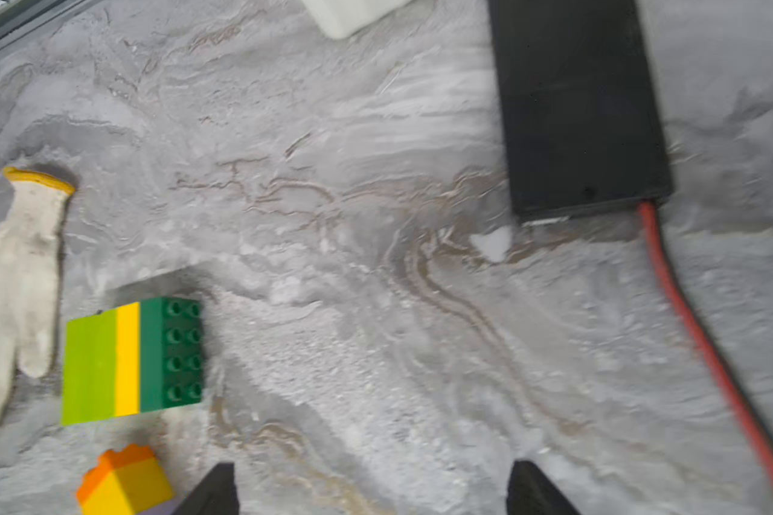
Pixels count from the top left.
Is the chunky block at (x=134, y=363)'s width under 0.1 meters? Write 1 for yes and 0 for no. 1
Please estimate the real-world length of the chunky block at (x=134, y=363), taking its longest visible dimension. approximately 0.09 meters
